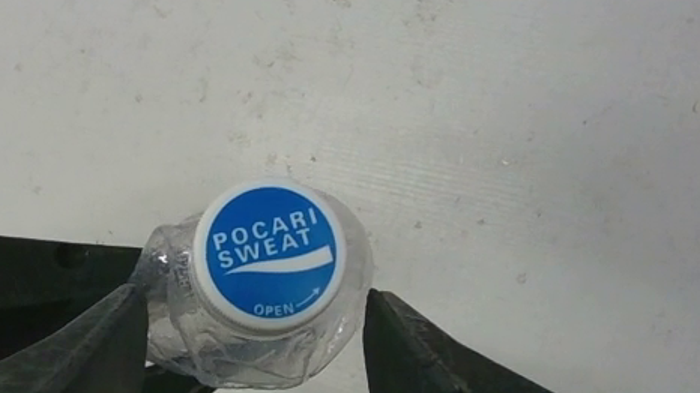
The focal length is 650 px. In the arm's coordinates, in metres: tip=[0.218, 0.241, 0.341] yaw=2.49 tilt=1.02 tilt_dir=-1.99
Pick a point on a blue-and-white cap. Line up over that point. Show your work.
Blue-and-white cap: at (268, 255)
Spot straight below the gripper: (252, 296)
Error right in the image ≈ 0.012 m
Error up in the image ≈ 0.008 m
Image right, in the arm's axes = (cos(yaw), sin(yaw)) = (cos(2.49), sin(2.49)) = (-0.795, 0.606)
Image up, in the arm's axes = (-sin(yaw), cos(yaw)) = (-0.606, -0.795)
Move = error right · image right + error up · image up = 0.012 · (-0.795, 0.606) + 0.008 · (-0.606, -0.795) = (-0.014, 0.001) m
Goal = tip + move = (0.218, 0.241) + (-0.014, 0.001) = (0.204, 0.242) m
Length of the move = √((-0.014)² + 0.001²) = 0.014 m
Lined up to begin with (within 0.02 m)? 0.014 < 0.02, so yes
